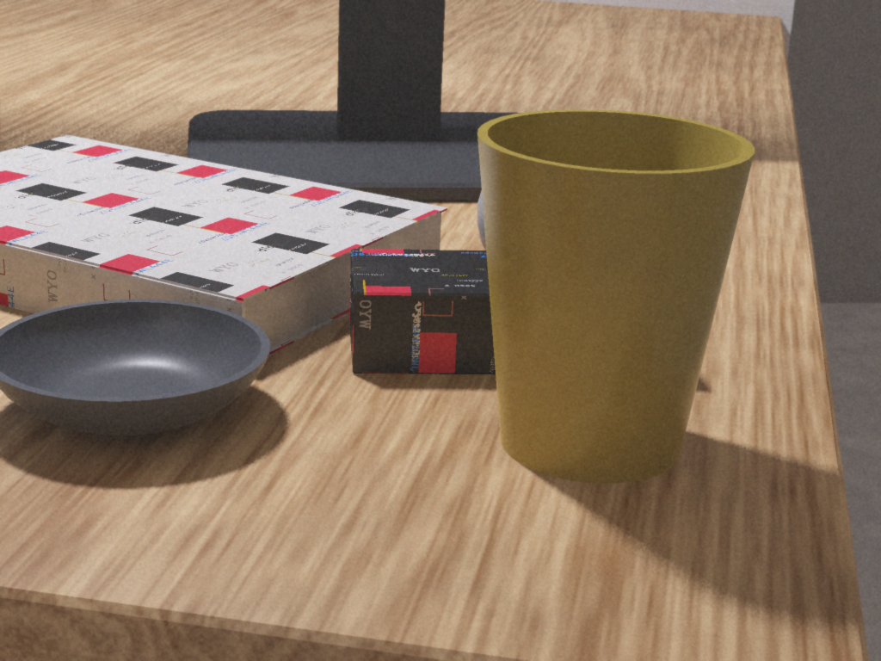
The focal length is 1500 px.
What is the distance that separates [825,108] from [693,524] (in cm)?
262.2

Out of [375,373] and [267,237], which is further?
[267,237]

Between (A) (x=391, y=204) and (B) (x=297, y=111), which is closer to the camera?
(A) (x=391, y=204)

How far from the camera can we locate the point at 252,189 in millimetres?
659

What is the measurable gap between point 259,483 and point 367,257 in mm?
135

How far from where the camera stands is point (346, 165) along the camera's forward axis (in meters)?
0.77

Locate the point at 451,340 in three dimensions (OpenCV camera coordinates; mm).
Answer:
(4, 3, 530)

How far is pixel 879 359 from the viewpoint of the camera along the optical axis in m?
2.78

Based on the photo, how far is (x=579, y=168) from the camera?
413 mm

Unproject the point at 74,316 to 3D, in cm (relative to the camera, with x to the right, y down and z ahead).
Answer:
(-12.7, -0.5, 51.9)

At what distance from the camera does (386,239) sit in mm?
608

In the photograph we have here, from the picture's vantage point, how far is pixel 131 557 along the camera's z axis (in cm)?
40.3

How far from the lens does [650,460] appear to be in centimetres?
45.8

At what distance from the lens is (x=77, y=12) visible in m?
1.26

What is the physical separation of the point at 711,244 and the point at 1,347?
23.1 centimetres

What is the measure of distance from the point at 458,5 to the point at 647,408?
3.278 ft

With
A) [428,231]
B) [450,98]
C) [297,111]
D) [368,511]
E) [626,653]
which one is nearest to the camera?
[626,653]
